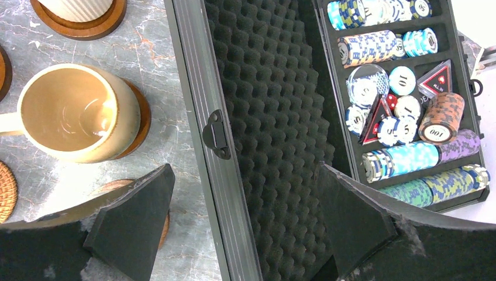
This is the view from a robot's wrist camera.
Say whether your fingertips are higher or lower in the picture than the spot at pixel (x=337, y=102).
In the picture, the fingertips appear lower than the spot at pixel (x=337, y=102).
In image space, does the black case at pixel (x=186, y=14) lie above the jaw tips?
Yes.
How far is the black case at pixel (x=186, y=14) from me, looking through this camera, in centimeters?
Maybe 17.5 cm.
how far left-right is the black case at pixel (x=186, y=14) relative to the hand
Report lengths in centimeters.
For the black case at pixel (x=186, y=14): 4.0 cm left.
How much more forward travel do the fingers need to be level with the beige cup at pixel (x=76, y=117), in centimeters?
12.2 cm ahead.
